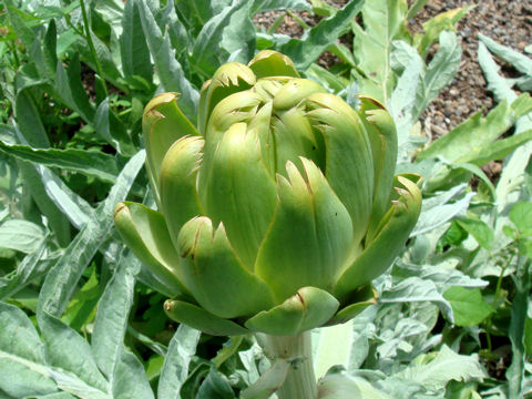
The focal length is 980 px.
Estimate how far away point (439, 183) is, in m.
0.625
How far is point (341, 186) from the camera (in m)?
0.337
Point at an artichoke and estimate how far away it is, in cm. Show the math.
Location: (268, 202)
Endpoints: (120, 233), (415, 175)
Size in the image = √((415 - 120)² + (233 - 175)²) = 301 px
True size ≈ 10.4 cm
Distance from the camera = focal length × true size / size in the image = 980 × 10.4 / 301 = 33.9 cm
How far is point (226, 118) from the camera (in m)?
0.336
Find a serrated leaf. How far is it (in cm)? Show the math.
Location: (85, 244)
Endpoints: (38, 313), (143, 151)
Size in the image = √((143 - 38)² + (313 - 151)²) = 193 px
True size ≈ 9.2 cm
Distance from the camera = focal length × true size / size in the image = 980 × 9.2 / 193 = 46.7 cm
